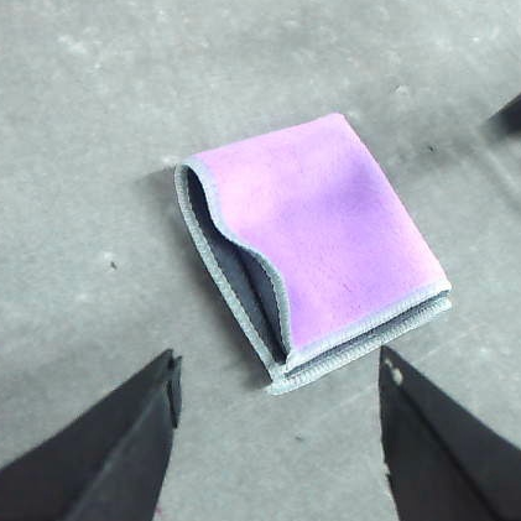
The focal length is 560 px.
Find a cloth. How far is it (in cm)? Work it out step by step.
Position in the image: (319, 262)
Opposite edges: (256, 138), (368, 351)
Size in the image = sqrt((368 - 256)^2 + (351 - 138)^2) = 241 px
Actual size ≈ 13.3 cm
Distance = focal length * actual size / size in the image = 560 * 13.3 / 241 = 30.9 cm
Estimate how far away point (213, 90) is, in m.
0.347
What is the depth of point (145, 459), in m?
0.098
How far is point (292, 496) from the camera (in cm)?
25.6
